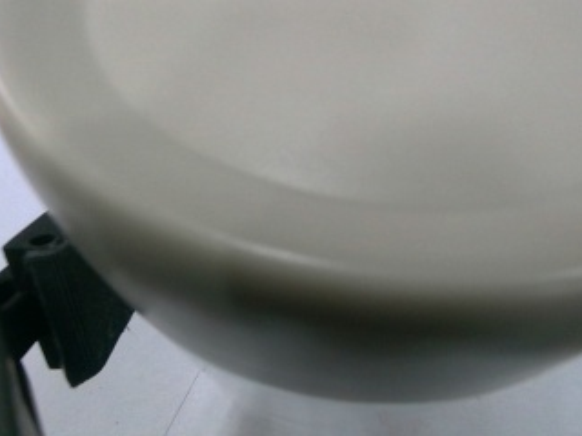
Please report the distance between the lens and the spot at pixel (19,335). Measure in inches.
About 2.8 inches from the camera.
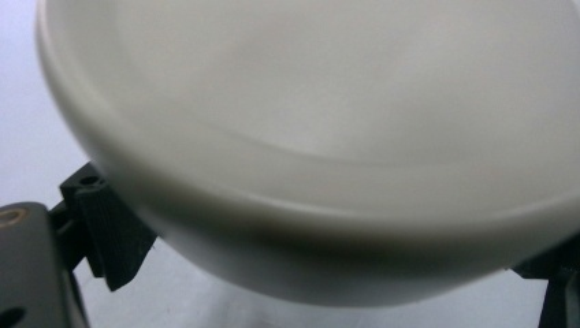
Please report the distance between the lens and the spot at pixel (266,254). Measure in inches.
About 2.7 inches from the camera.
